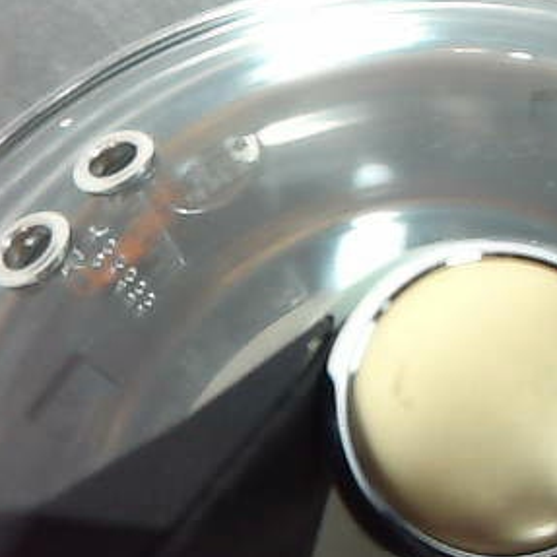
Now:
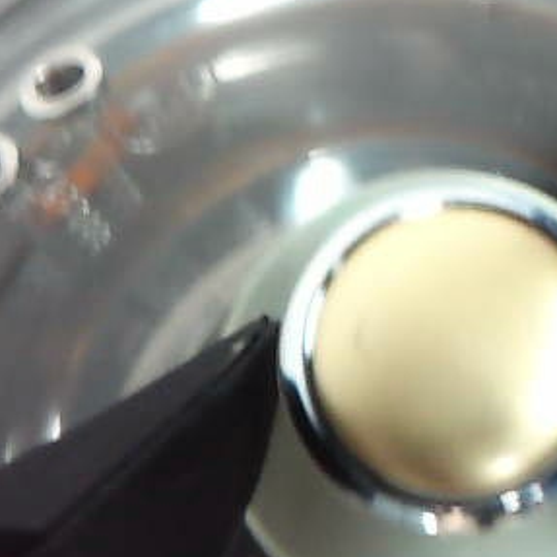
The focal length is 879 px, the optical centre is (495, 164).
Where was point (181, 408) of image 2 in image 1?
on the gripper
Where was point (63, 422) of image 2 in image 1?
hidden
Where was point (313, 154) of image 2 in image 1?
[352, 214]
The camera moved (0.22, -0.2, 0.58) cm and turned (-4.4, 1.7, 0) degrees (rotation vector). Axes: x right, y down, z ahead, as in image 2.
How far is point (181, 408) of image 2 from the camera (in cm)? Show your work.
In image 1: it moves with the camera, so can't triangulate
Depth ~ 9.8 cm
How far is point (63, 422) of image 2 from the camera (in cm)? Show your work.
In image 1: hidden, so can't triangulate
Depth ~ 20.7 cm
